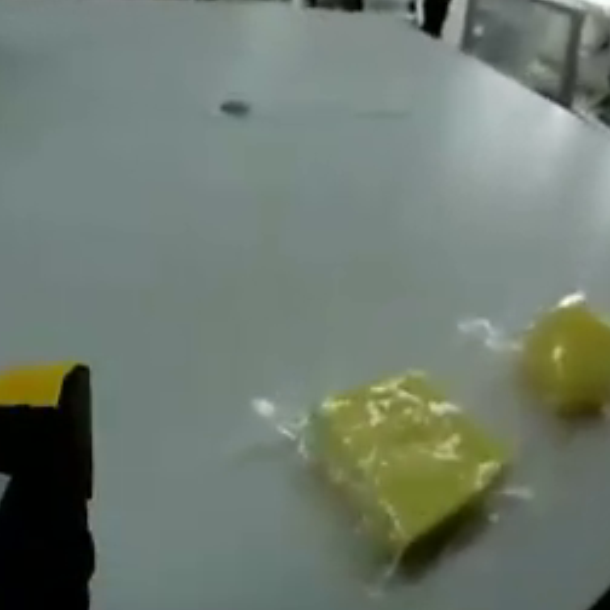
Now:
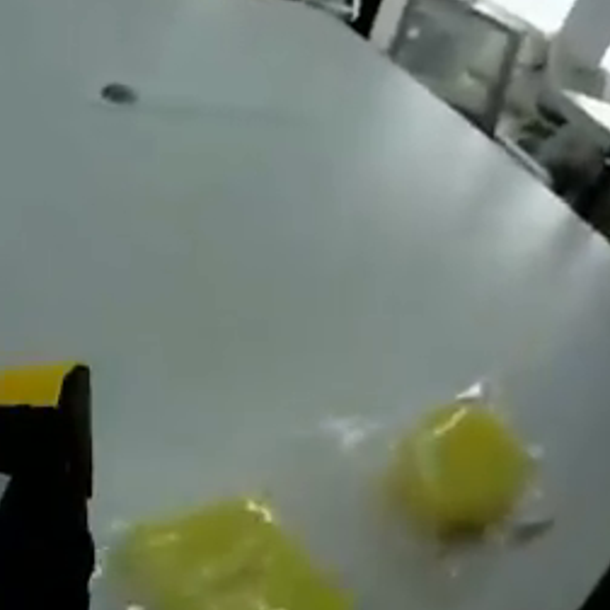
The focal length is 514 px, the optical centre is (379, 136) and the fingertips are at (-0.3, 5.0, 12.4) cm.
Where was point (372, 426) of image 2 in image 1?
[497, 329]
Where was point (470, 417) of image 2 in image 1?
[580, 314]
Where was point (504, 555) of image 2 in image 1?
out of view
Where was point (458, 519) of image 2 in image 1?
[577, 399]
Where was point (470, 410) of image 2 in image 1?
[578, 309]
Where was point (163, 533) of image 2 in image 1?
[348, 400]
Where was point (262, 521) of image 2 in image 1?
[426, 386]
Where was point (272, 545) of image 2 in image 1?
[439, 403]
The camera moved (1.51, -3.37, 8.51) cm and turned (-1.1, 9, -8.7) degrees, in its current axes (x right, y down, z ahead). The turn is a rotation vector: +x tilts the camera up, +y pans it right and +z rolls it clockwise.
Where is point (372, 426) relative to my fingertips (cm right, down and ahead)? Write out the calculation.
Match in image 1: (497, 329)
Lens distortion: too large to triangulate
Depth ≈ 29.3 cm
Right of the camera ≈ -0.4 cm
Down from the camera ≈ 18.7 cm
Offset = (right, down, depth) − fingertips = (-0.4, 18.7, 29.3) − (-0.3, 5.0, 12.4) = (-0.1, 13.7, 16.9) cm
Between the fingers? no
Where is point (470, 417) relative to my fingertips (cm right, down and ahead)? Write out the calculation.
Match in image 1: (580, 314)
Lens distortion: too large to triangulate
Depth ≈ 28.1 cm
Right of the camera ≈ 5.7 cm
Down from the camera ≈ 17.4 cm
Offset = (right, down, depth) − fingertips = (5.7, 17.4, 28.1) − (-0.3, 5.0, 12.4) = (6.0, 12.4, 15.7) cm
Between the fingers? no
